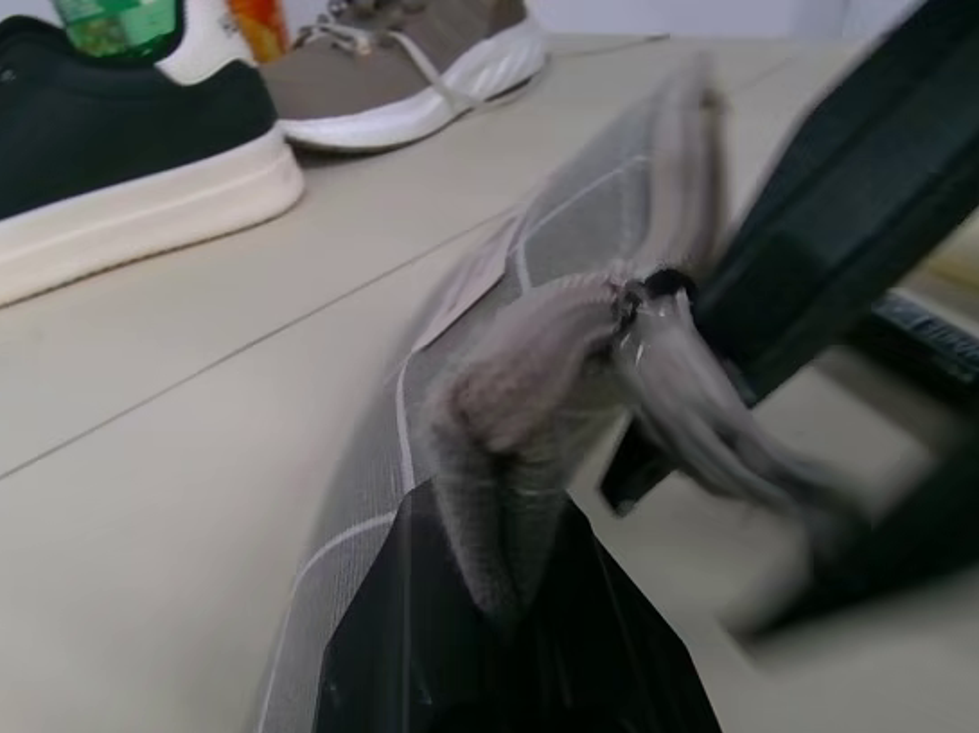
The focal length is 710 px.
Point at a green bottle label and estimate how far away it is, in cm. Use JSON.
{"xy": [106, 27], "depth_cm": 32.3}
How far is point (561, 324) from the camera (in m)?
0.062
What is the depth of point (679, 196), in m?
0.086
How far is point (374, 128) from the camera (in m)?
0.425
